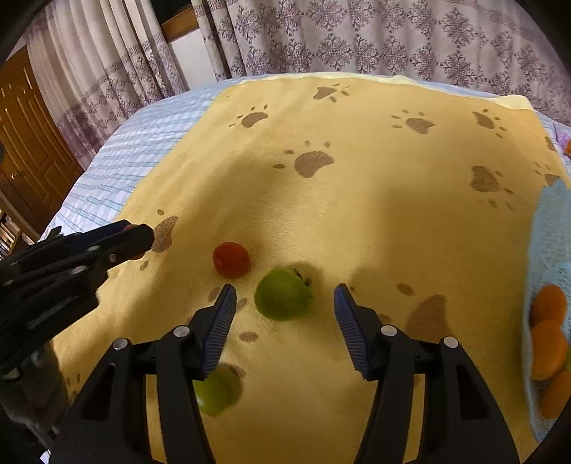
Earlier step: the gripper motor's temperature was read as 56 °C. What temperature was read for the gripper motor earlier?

56 °C

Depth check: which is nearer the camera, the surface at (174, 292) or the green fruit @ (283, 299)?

green fruit @ (283, 299)

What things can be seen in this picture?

Black gripper parts, small round fruit-like objects, a pale blue container, a paw-print cloth, patterned curtains

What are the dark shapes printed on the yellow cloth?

Paw prints

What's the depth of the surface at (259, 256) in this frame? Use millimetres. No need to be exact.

169

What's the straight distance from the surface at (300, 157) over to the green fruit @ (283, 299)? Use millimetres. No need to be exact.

155

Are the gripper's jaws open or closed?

The gripper's jaws are open.

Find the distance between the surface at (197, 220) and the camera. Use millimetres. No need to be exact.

204

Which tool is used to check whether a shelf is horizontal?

A spirit level

